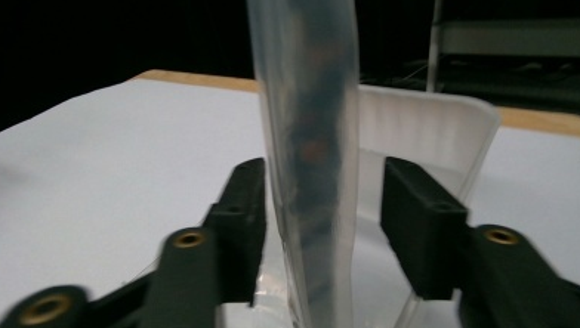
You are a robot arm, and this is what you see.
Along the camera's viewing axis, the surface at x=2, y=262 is 295 mm out.
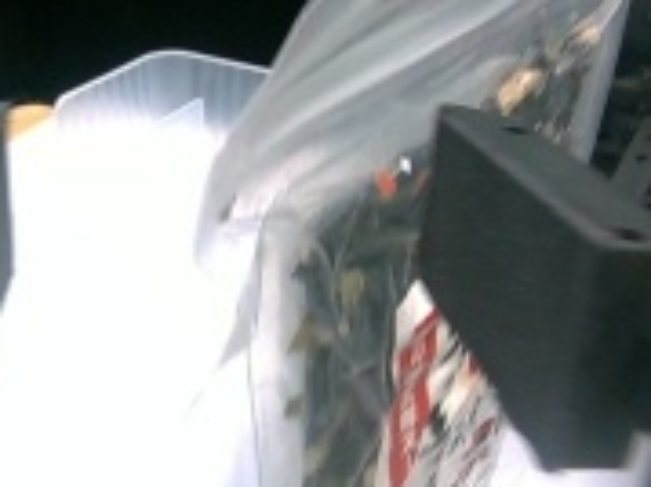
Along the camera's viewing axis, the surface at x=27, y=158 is 605 mm out.
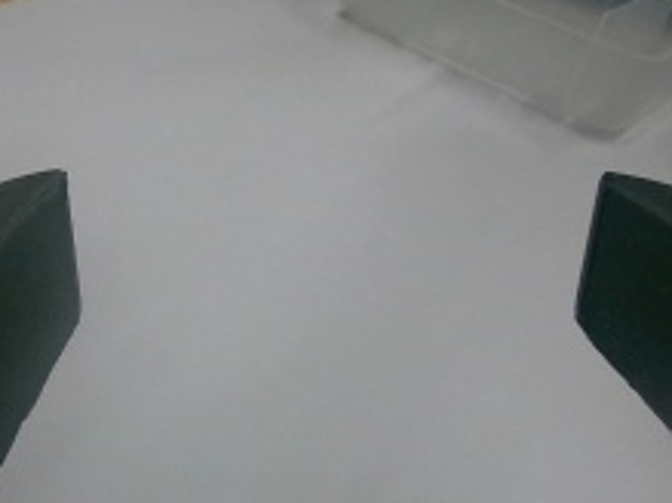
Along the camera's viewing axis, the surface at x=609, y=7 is 464 mm out.
